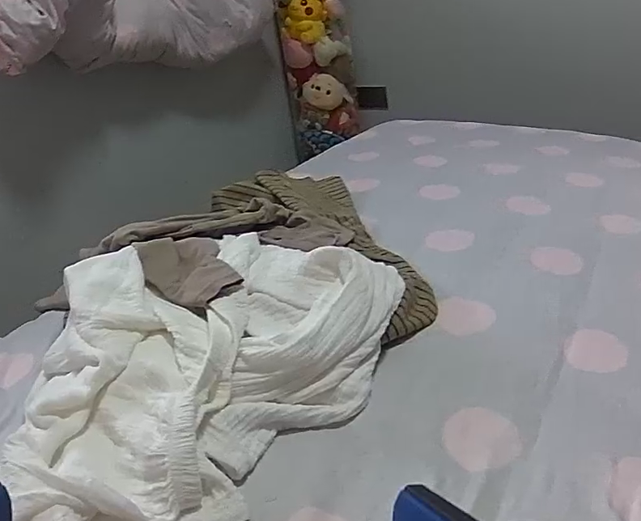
Is pixel x=552, y=35 nearer the camera than pixel x=382, y=238 is?
Answer: no
Tell me the distance from the viewpoint to pixel x=202, y=205. Reply in plain English.
Answer: The distance from the camera to pixel x=202, y=205 is 2.01 metres.
what depth is pixel x=108, y=128 at
Reply in plain English.
Answer: The distance from the camera to pixel x=108, y=128 is 1.65 metres.
quick q: pixel x=78, y=44 farther from cam than pixel x=409, y=326?
Answer: yes
Let me check the distance from pixel x=382, y=238 to pixel x=372, y=124. Reply in plain English.
Answer: The 3D distance between pixel x=382, y=238 and pixel x=372, y=124 comes to 1.58 metres.
What depth would a depth sensor at the camera report for pixel x=372, y=124? Reply in plain English.
Answer: The picture puts pixel x=372, y=124 at a depth of 2.33 metres.
How far do you reckon pixel x=78, y=44 is from pixel x=108, y=128? Reply in plain English.
Answer: The direct distance between pixel x=78, y=44 and pixel x=108, y=128 works out to 0.31 metres.
